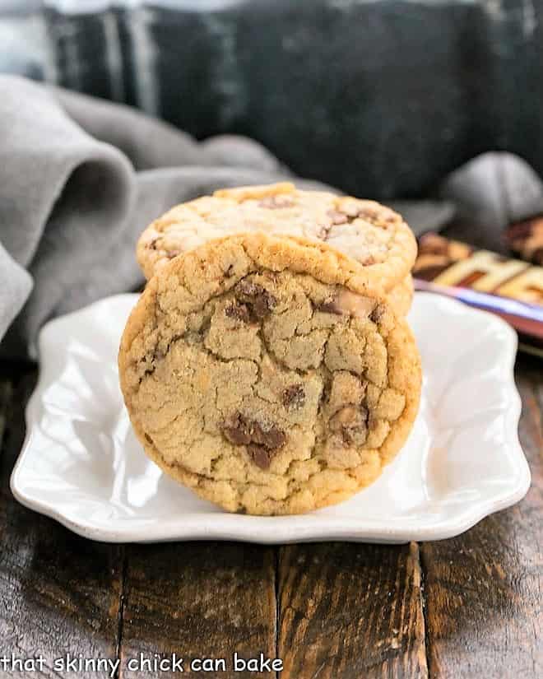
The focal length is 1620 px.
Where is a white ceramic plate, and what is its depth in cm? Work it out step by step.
Pixel: (155, 507)
Endpoints: (24, 449), (517, 437)
Span in pixels = √((517 - 24)² + (449 - 437)²) = 493 px
Actual span ≈ 14.3 cm
Depth = focal length · actual span / span in pixels = 1620 · 14.3 / 493 = 47.0 cm
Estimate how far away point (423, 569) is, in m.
0.443
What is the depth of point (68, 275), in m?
0.552
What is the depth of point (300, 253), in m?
0.427
